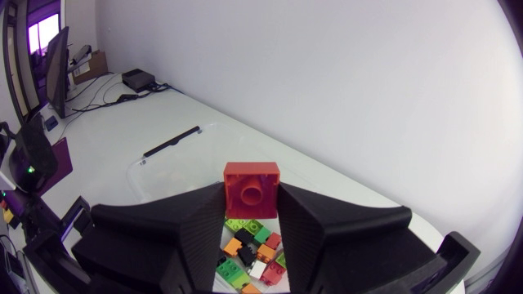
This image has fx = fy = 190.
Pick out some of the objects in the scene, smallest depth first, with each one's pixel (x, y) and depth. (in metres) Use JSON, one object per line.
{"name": "green toy brick", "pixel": [243, 279], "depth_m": 0.238}
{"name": "green toy brick", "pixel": [229, 270], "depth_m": 0.239}
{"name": "white toy brick", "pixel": [258, 267], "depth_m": 0.261}
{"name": "black toy brick", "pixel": [246, 255], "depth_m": 0.277}
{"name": "orange toy brick", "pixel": [265, 253], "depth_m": 0.283}
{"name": "orange toy brick", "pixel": [231, 248], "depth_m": 0.286}
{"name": "green toy brick", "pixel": [260, 238], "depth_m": 0.307}
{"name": "black toy brick", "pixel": [243, 234], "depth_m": 0.309}
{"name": "clear plastic lid", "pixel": [198, 160], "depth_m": 0.327}
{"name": "green toy brick", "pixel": [234, 224], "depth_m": 0.334}
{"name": "green toy brick", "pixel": [252, 226], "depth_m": 0.339}

